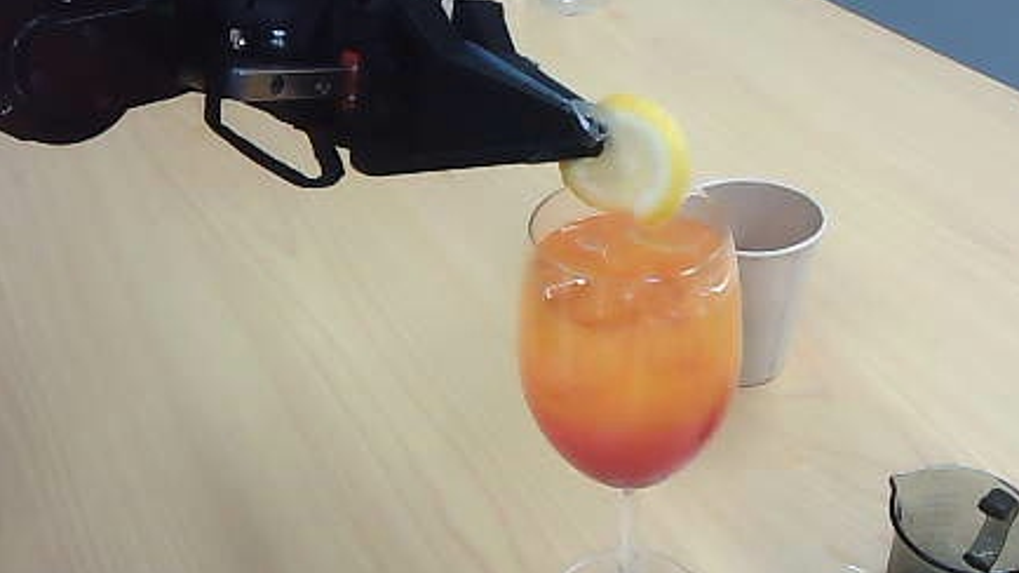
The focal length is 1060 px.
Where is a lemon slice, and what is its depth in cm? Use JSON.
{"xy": [639, 172], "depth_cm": 34.9}
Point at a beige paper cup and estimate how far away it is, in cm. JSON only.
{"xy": [775, 219], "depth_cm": 57.1}
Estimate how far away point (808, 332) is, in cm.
61.5
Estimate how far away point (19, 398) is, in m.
0.577
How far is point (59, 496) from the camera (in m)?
0.519
